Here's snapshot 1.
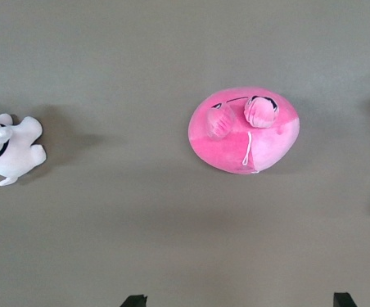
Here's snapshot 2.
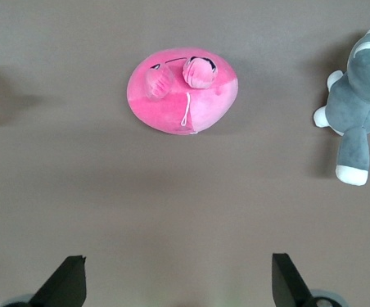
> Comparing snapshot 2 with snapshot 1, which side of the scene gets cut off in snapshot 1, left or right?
Right
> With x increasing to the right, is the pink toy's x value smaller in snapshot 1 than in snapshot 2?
No
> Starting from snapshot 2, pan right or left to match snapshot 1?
Left
